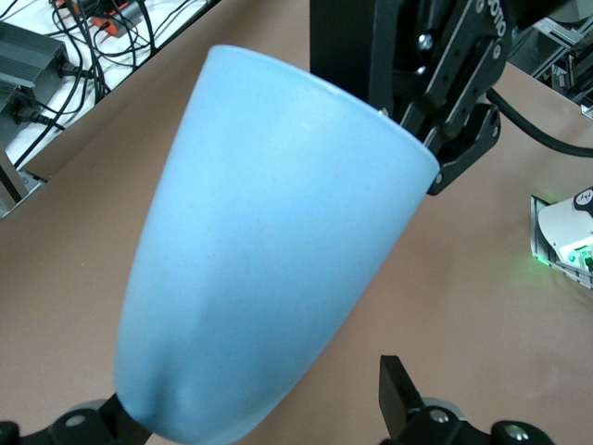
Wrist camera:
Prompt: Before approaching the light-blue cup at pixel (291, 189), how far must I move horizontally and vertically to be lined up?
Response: Adjust 0.9 cm to the right and 7.7 cm up.

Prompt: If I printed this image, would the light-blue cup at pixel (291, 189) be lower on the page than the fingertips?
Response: No.

